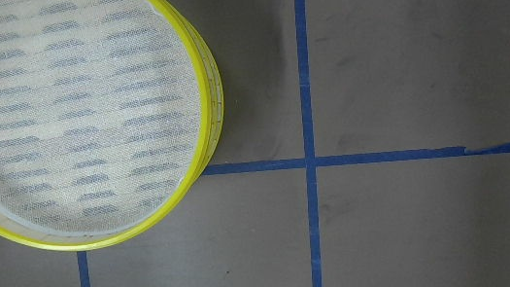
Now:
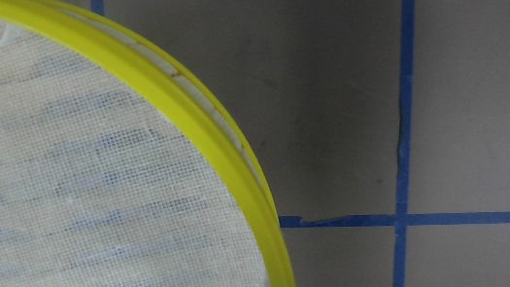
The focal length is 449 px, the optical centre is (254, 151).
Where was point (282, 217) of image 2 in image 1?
[448, 147]
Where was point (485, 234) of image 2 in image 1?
out of view
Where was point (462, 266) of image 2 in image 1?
out of view
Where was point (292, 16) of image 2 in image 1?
out of view
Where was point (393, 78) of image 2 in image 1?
out of view
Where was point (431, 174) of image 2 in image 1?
out of view
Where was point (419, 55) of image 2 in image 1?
out of view
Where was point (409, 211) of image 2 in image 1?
out of view
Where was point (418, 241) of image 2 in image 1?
out of view
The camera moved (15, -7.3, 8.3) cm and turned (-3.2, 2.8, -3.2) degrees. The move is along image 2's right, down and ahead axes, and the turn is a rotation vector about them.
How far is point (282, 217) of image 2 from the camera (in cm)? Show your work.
In image 1: (448, 147)
Lens distortion: small
Corrected for the turn = (448, 147) rotated by (3.2, -2.8, 3.2) degrees = (423, 132)
Disparity in x = 423 − 282 = 141 px
Pixels from centre = 423 − 254 = 169 px
Depth = (focal length × move right − pixels from centre × move ahead) ÷ disparity = (449 × 15 − 169 × 8.3) ÷ 141 = (6735 − 1402.7) ÷ 141 = 5332.3 ÷ 141 = 37.8 cm
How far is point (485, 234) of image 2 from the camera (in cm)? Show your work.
In image 1: out of view, so can't triangulate
Estimated depth ≈ 37.7 cm
